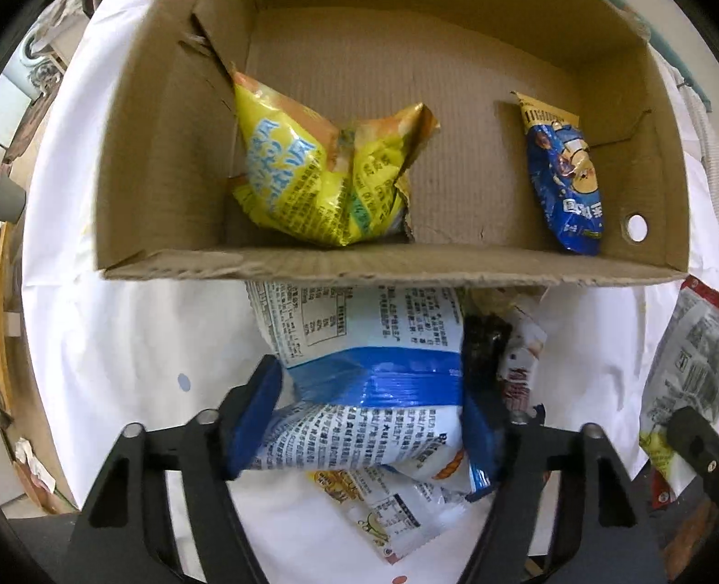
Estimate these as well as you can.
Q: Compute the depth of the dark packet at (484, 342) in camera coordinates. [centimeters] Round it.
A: 13 centimeters.
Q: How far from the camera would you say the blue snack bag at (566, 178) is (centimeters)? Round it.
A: 13 centimeters.
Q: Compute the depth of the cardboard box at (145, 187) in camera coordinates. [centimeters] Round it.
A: 7 centimeters.
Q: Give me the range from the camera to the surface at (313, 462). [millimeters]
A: 81 millimeters.
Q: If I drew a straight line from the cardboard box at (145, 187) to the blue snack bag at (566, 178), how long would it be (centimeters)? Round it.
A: 21 centimeters.
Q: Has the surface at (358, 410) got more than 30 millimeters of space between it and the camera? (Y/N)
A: Y.
